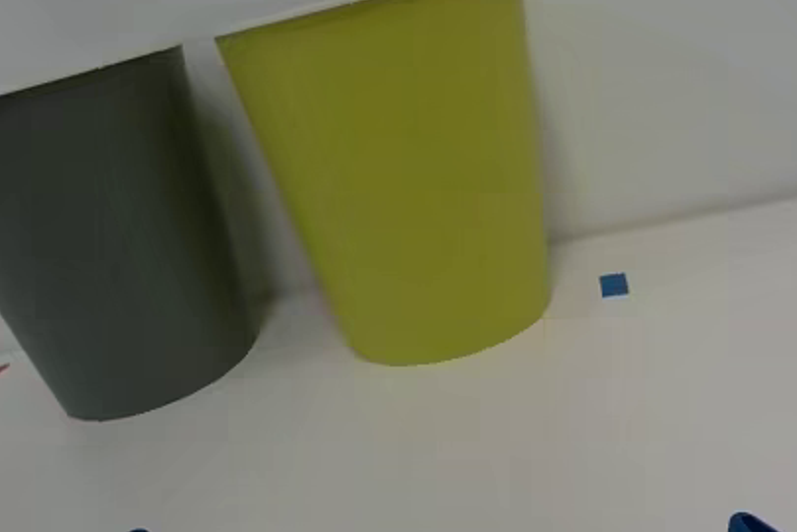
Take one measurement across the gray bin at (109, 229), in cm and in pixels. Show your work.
Real size ≈ 22.4 cm
Edge pixels: (49, 84), (164, 405)
Size in pixels = √((164 - 49)² + (405 - 84)²) = 341 px
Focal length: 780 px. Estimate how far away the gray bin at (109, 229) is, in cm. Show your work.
Depth = focal length · real size / size in pixels = 780 · 22.4 / 341 = 51.2 cm
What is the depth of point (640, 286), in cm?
54.4
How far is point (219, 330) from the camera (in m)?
0.563
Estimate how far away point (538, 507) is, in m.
0.360
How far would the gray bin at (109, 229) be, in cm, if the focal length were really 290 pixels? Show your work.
Depth = focal length · real size / size in pixels = 290 · 22.4 / 341 = 19.0 cm
